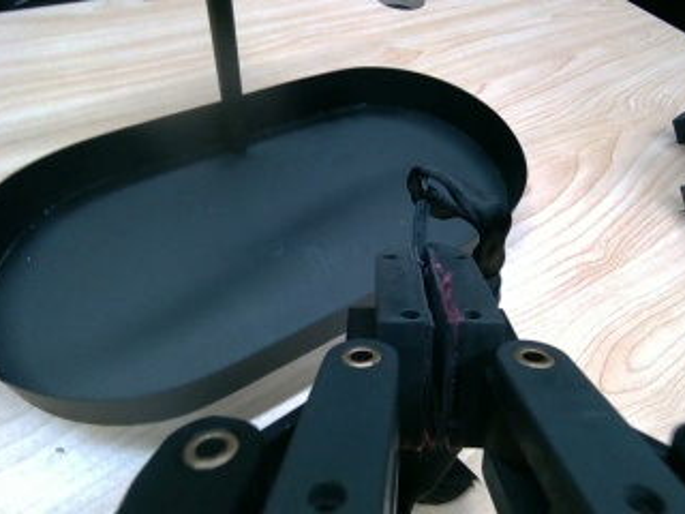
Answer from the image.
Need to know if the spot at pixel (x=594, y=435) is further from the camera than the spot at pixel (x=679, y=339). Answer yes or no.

no

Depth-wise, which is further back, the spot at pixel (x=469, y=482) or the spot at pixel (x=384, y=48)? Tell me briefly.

I think the spot at pixel (x=384, y=48).

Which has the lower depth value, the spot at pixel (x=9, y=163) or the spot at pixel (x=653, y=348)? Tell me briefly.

It looks like the spot at pixel (x=653, y=348) is nearer.

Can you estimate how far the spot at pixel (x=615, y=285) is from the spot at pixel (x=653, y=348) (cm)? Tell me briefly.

Straight line: 3.9 centimetres.

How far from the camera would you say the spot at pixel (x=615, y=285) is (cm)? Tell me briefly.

It's about 25.6 centimetres away.

